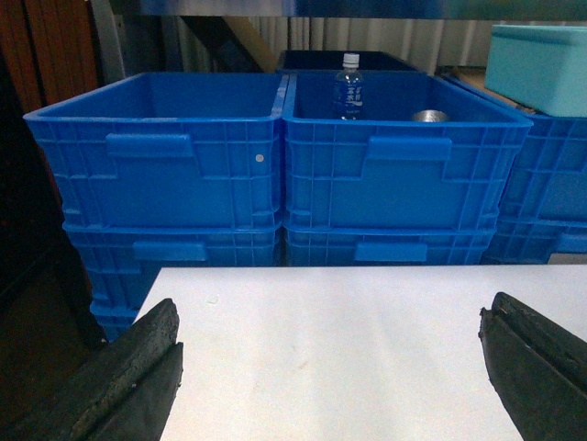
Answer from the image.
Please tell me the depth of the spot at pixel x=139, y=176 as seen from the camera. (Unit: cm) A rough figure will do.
48cm
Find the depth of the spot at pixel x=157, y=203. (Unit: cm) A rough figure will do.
50cm
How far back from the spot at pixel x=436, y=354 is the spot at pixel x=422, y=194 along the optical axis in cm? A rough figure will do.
10cm
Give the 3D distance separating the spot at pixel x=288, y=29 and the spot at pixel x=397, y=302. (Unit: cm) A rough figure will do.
167cm
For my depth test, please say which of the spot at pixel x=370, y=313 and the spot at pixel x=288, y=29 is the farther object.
The spot at pixel x=288, y=29
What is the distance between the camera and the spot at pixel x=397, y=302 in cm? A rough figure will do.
48cm
